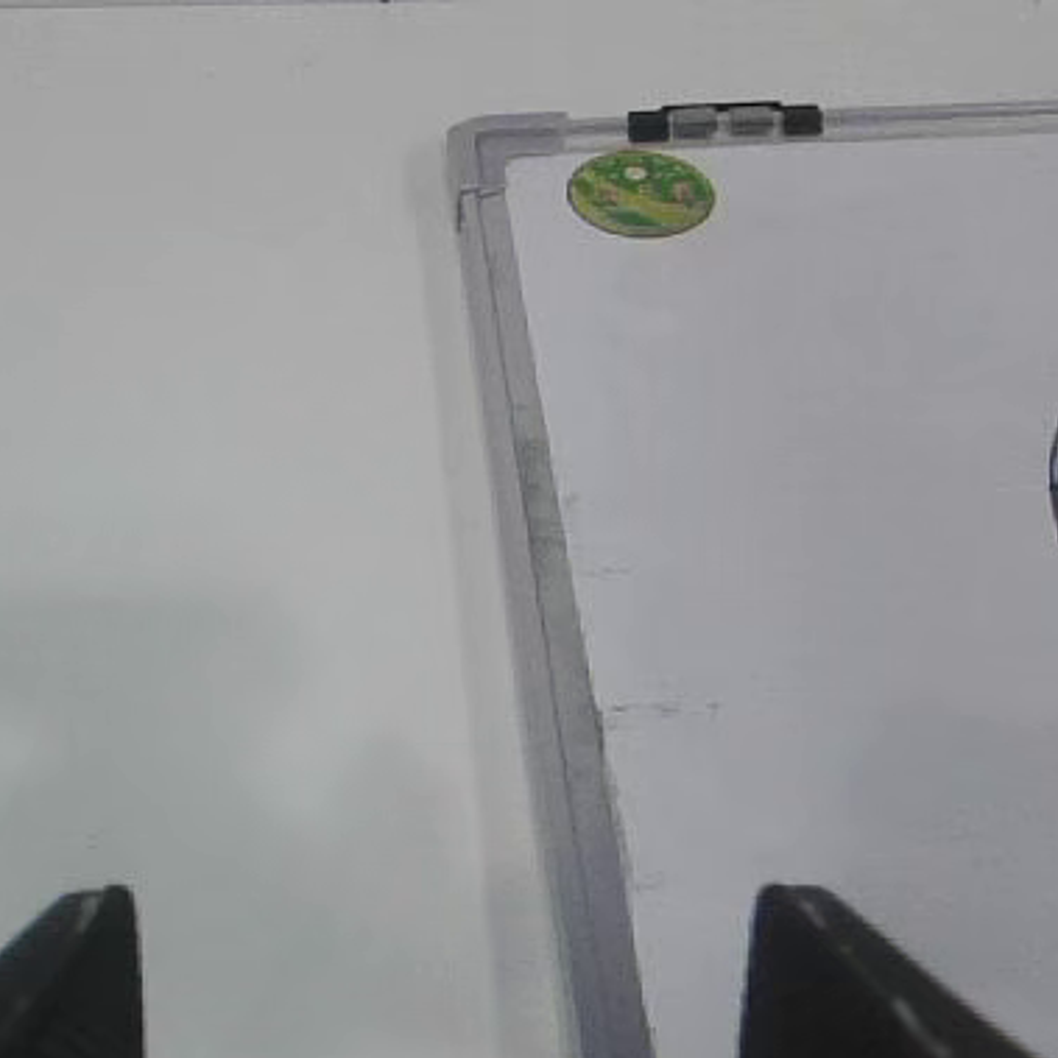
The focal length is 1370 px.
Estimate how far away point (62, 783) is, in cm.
35.5
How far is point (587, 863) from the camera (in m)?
0.338
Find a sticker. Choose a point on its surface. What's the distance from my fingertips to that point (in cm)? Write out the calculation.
Where the fingertips would meet: pixel (441, 985), depth ≈ 12.0 cm
Sticker: pixel (629, 194), depth ≈ 50.4 cm
Forward = object depth - fingertip depth = 50.4 - 12.0 = 38.4 cm
Right of the fingertips ≈ 7.6 cm
Down from the fingertips ≈ -18.9 cm
Distance = √(forward² + right² + down²) = √(38.4² + 7.6² + (-18.9)²) = 43.5 cm
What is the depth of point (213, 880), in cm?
33.8
